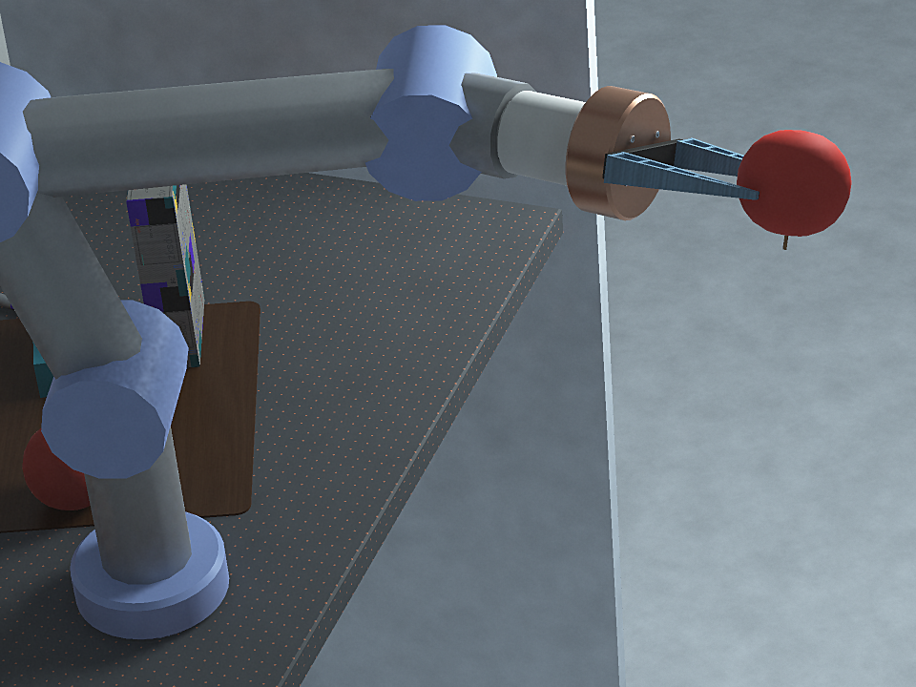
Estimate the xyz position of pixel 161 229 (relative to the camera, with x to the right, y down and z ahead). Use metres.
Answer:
(-0.232, -0.089, 2.104)

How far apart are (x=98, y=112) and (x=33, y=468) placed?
1.213ft

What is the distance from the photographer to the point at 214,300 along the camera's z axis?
2263mm

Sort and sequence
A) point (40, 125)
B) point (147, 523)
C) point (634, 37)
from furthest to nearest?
point (634, 37) > point (147, 523) > point (40, 125)

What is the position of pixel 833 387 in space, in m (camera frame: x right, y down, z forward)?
(0.472, 0.056, 3.377)

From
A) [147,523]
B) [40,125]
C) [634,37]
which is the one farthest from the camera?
[634,37]

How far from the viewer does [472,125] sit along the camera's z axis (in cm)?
179.4

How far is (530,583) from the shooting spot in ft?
8.891

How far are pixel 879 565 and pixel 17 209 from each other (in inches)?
63.78

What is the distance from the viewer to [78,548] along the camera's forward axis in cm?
196.1

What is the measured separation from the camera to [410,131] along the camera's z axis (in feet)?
5.921

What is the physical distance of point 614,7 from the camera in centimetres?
419.3

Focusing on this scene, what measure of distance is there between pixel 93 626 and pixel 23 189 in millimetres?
378

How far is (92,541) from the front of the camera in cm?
196.6

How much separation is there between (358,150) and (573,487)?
0.866 meters

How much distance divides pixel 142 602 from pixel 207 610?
0.052 m

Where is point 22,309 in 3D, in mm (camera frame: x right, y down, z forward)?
(-290, -23, 1790)

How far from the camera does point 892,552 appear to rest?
122.79 inches

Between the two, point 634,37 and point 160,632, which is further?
point 634,37

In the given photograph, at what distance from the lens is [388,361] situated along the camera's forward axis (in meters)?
2.177

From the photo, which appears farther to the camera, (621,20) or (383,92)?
(621,20)

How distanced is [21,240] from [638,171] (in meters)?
0.405
